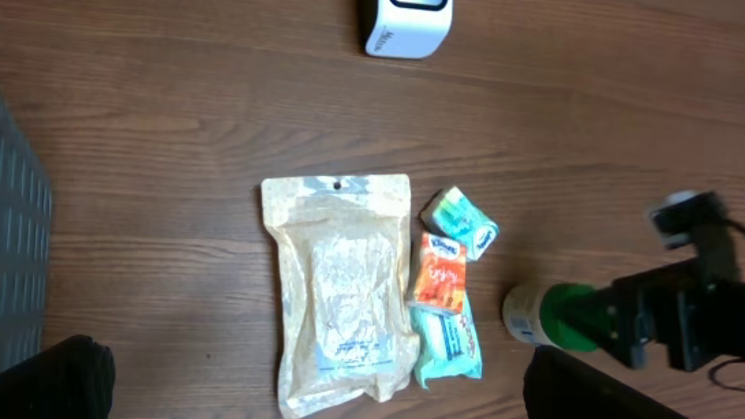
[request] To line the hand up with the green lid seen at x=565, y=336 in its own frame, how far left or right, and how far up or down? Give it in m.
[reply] Right by 0.244 m, down by 0.229 m
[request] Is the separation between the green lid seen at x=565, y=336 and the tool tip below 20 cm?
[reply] No
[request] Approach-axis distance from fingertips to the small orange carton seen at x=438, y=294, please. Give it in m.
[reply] 0.283 m
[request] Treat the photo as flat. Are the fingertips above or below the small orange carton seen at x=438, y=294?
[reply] Below
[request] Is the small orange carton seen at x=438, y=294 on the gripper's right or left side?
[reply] Right
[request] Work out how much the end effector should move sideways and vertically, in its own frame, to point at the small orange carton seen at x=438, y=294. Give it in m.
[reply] Right by 0.122 m, down by 0.197 m
